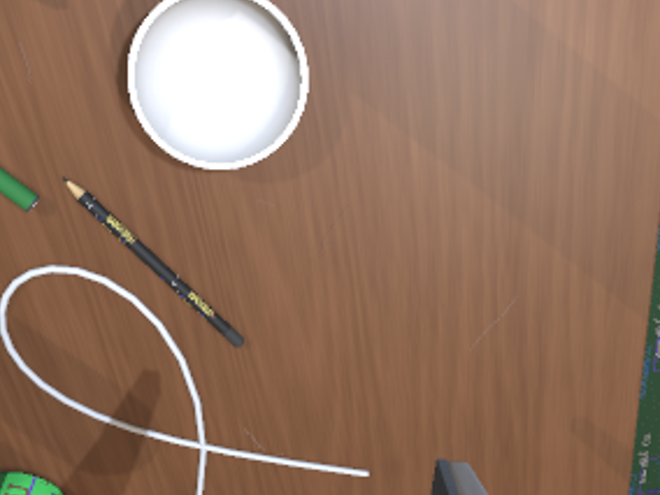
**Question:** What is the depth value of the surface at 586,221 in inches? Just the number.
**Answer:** 15.8

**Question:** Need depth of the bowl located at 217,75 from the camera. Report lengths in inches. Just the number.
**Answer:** 13.4

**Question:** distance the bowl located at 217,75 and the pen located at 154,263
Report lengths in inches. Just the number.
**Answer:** 4.2

